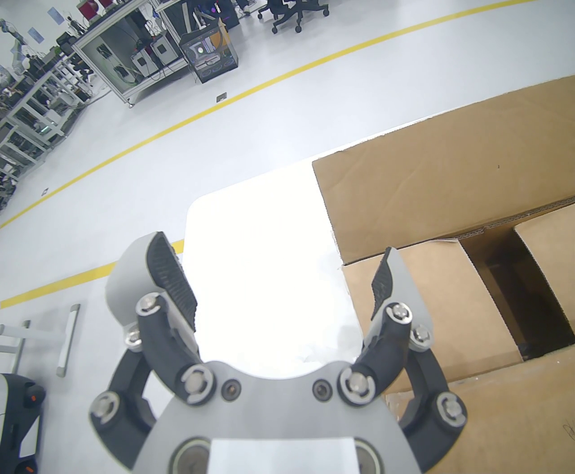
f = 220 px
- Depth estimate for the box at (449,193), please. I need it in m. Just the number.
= 0.22
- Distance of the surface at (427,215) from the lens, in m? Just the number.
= 0.22
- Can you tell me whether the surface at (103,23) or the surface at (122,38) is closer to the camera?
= surface at (103,23)
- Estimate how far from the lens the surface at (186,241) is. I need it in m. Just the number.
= 0.56
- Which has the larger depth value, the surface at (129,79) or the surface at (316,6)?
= surface at (129,79)
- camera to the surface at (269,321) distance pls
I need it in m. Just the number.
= 0.40
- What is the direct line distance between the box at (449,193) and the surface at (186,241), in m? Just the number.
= 0.55
